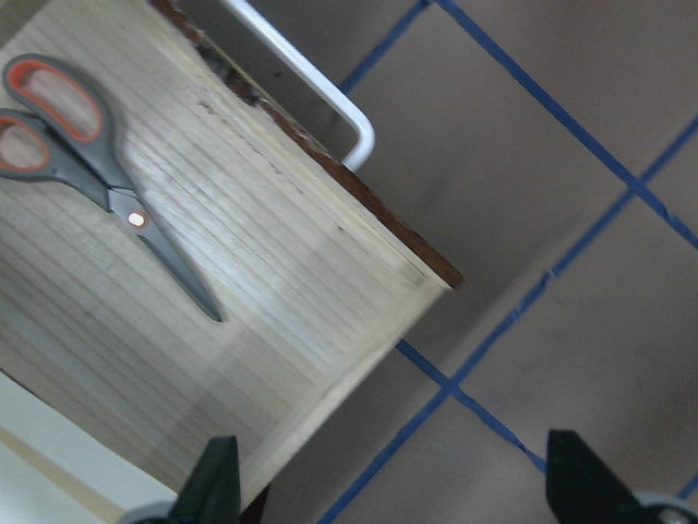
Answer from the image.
> How much do the fingers need to go left or right to get in line with the scissors? Use centimeters. Tell me briefly.
Just about 18.8cm to the left.
> Measured only along the gripper's pointing direction, how far away from the fingertips is the scissors? Use centimeters. Tell me briefly.
16.0cm or so.
